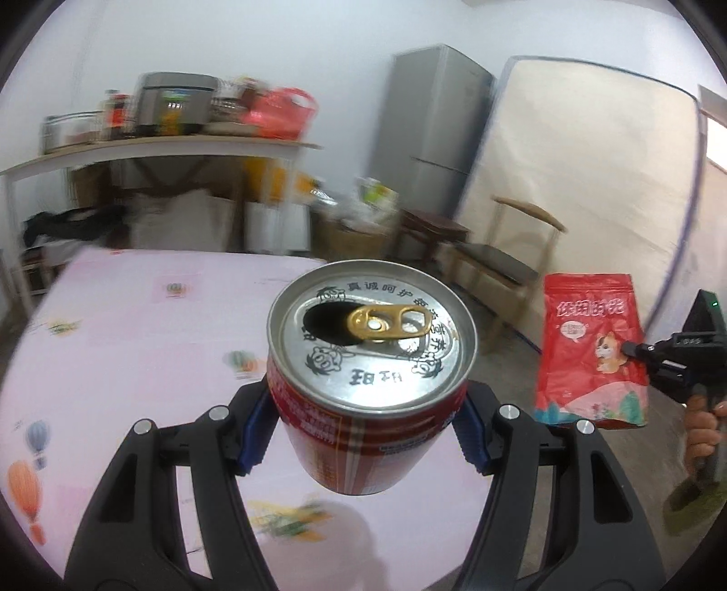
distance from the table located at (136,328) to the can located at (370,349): 39.3cm
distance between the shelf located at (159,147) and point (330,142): 165.0cm
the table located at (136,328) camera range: 29.2cm
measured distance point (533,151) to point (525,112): 30.9cm
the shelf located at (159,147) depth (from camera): 50.7cm
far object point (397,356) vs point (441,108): point (441,108)
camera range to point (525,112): 134.5cm
